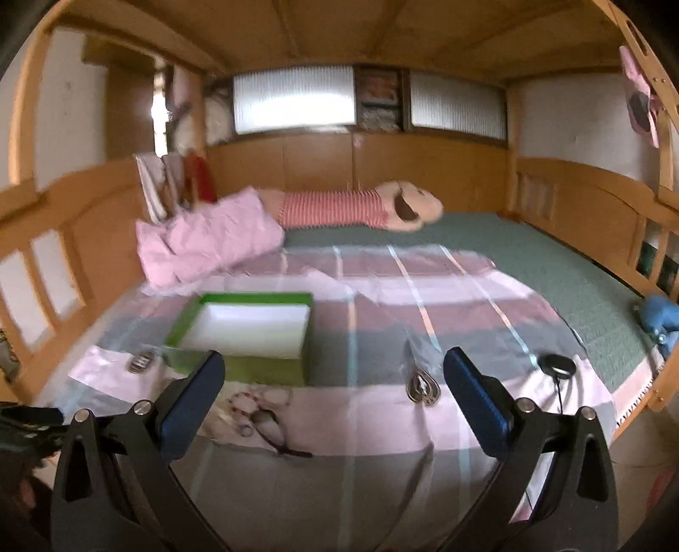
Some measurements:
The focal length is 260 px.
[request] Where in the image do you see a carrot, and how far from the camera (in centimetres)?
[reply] I'd need a view that shows the carrot, and this one doesn't.
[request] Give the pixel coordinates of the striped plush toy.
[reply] 352,207
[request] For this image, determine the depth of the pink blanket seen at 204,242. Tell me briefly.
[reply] 81.4 centimetres, roughly.
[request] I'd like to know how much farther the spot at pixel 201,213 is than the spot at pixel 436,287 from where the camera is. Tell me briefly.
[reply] Around 18.6 centimetres deeper.
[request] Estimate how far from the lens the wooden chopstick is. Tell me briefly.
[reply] I can't find the wooden chopstick in this picture.
